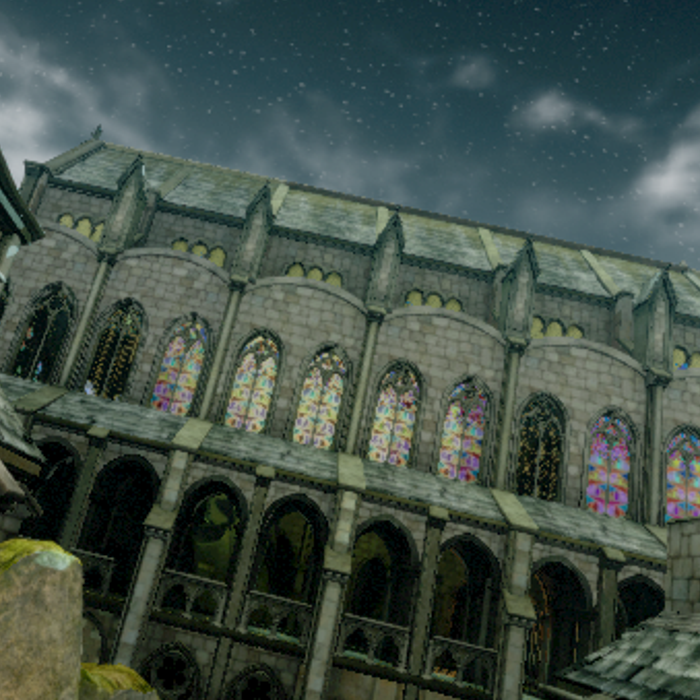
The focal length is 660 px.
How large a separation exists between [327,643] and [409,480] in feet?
22.6

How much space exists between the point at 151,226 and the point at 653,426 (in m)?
24.5

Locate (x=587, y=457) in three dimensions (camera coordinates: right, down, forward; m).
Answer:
(9.43, 4.34, 28.09)

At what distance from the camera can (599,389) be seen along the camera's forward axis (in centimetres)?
2915

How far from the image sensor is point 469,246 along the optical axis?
122 ft

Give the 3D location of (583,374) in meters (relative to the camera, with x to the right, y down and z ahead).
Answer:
(9.65, 1.03, 29.27)

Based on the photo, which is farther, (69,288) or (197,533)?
(197,533)

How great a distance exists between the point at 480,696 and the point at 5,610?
19462 mm

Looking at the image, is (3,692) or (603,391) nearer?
(3,692)

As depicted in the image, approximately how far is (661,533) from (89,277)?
25004 millimetres

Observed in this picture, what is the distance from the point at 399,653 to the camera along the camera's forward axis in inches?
852

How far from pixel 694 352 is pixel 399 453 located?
17755mm

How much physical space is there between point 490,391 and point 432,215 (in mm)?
15208

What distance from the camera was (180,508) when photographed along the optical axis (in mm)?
22416

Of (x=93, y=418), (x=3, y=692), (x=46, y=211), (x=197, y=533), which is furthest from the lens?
(x=197, y=533)

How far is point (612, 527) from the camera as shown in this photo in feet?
85.1

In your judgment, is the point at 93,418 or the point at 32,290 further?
the point at 32,290

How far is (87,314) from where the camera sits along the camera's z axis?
87.4 ft

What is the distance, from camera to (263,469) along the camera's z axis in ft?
74.6

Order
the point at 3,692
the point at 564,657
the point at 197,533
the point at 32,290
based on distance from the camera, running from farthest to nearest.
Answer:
the point at 197,533, the point at 32,290, the point at 564,657, the point at 3,692

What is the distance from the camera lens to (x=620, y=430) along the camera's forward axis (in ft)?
94.7

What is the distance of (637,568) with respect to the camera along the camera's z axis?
2404 cm

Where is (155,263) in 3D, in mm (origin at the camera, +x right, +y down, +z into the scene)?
(-8625, -3831, 28261)
